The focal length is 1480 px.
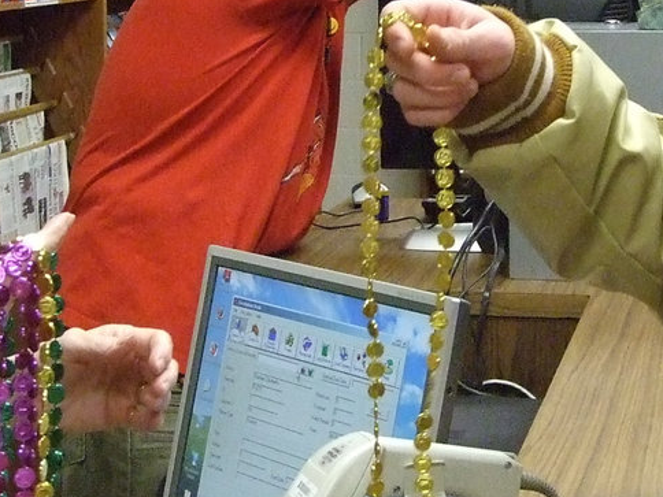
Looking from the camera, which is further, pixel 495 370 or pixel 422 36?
pixel 495 370

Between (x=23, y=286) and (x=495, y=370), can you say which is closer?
(x=23, y=286)

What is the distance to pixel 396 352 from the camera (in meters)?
1.40

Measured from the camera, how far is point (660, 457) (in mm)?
1546

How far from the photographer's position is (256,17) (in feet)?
7.92

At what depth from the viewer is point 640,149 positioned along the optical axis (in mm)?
1332

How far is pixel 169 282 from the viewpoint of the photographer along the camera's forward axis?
2362 millimetres

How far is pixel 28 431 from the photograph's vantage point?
1.18 meters

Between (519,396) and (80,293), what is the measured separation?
2.45 ft

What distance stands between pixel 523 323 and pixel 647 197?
1.24m

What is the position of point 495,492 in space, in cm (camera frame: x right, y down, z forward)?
(14, 21, 130)

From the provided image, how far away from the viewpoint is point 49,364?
1178 mm

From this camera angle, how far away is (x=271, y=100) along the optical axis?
2438mm

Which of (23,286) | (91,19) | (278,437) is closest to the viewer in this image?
(23,286)

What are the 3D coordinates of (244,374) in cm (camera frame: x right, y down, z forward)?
(-9, 13, 156)

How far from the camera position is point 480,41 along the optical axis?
1245 mm

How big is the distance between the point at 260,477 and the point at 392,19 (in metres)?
0.55

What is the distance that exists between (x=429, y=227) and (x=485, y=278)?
48 cm

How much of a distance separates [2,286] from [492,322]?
1583 millimetres

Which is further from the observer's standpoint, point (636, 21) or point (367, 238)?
point (636, 21)

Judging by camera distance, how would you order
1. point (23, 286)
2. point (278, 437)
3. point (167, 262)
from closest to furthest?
point (23, 286) < point (278, 437) < point (167, 262)

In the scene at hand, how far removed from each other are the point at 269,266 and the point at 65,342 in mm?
243

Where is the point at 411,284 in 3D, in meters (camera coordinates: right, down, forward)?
(0.15, 0.06, 2.70)
